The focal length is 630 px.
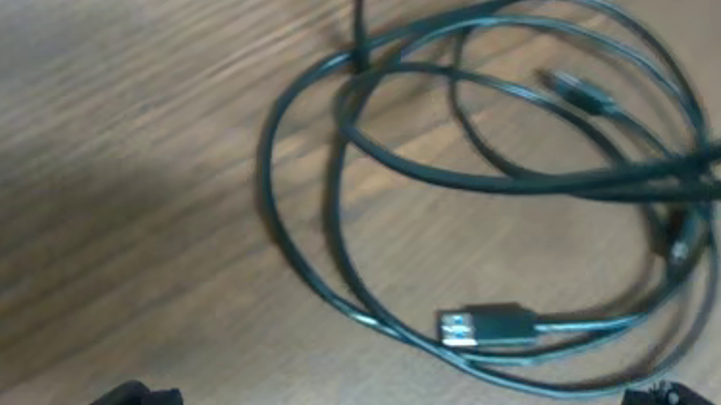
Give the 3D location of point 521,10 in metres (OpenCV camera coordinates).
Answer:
(0.085, -0.101, 0.324)

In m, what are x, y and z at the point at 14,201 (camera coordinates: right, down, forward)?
(-0.132, 0.000, 0.248)

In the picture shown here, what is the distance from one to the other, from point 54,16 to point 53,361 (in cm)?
14.6

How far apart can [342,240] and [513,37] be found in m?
0.143

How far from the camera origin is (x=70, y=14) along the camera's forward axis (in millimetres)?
279

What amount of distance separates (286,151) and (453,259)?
86 millimetres

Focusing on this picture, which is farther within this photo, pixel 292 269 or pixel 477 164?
pixel 477 164

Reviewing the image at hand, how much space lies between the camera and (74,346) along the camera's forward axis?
0.234 m

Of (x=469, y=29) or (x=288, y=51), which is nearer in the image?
(x=288, y=51)

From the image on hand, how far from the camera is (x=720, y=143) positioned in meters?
0.310

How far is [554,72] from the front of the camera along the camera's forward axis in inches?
12.38

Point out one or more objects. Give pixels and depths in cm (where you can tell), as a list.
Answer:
- small flat black plug (488,324): 25.8 cm
- thin black cable (502,188)

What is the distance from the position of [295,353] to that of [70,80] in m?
0.147

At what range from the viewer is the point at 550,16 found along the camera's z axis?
12.87 inches

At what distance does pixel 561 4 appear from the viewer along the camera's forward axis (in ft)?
1.085

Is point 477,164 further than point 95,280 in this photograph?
Yes

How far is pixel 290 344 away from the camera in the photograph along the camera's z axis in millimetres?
247

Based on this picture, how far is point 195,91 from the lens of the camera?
276mm
